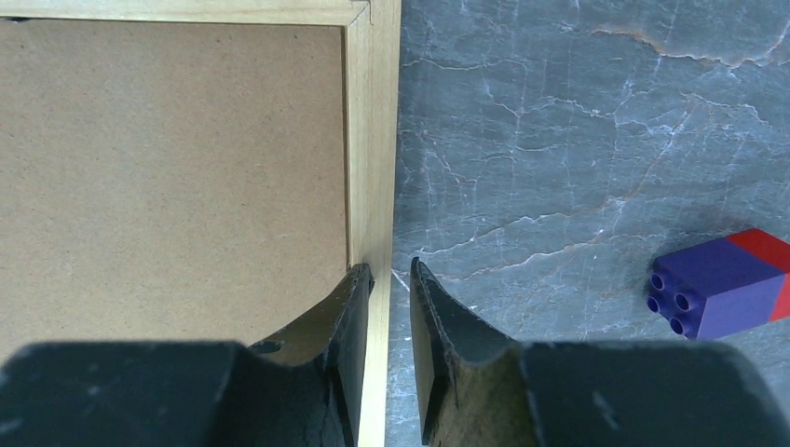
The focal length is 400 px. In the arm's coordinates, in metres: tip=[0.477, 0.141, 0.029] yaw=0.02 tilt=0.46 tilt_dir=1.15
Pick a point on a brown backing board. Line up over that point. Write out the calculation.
Brown backing board: at (173, 181)
Where the gripper would land: (383, 256)
Offset right in the image: about -0.070 m
Offset up in the image: about 0.035 m
Image right, in the arm's axes = (cos(yaw), sin(yaw)) = (cos(0.02), sin(0.02)) = (1.000, 0.020)
Image up, in the arm's axes = (-sin(yaw), cos(yaw)) = (-0.020, 1.000)
Move = offset right * image right + offset up * image up = -0.070 * (1.000, 0.020) + 0.035 * (-0.020, 1.000) = (-0.071, 0.034) m
Goal = tip + move = (0.477, 0.141) + (-0.071, 0.034) = (0.406, 0.175) m
Length of the move = sqrt((-0.071)^2 + 0.034^2) = 0.079 m
Lined up before moving (within 0.02 m)? 0.079 >= 0.02, so no
